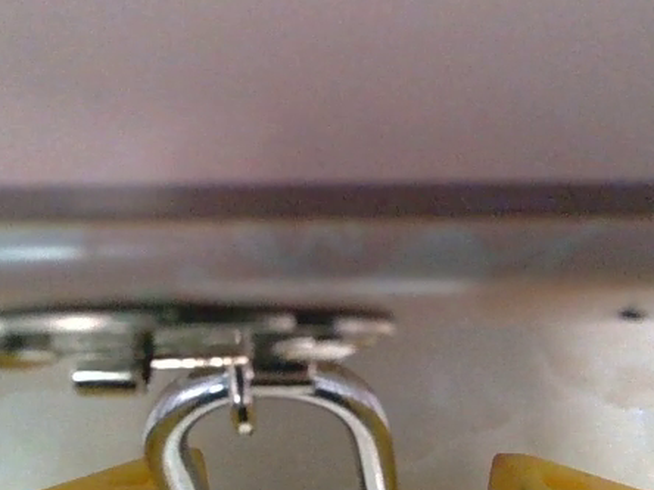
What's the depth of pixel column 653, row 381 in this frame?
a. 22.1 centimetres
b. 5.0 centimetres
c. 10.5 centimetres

c

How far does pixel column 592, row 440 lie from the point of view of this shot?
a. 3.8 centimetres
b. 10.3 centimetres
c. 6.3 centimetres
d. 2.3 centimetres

b

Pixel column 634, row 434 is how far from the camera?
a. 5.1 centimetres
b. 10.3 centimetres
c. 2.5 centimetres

b

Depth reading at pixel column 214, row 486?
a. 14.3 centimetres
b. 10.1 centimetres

b

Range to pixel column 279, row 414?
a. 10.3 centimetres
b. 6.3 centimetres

a

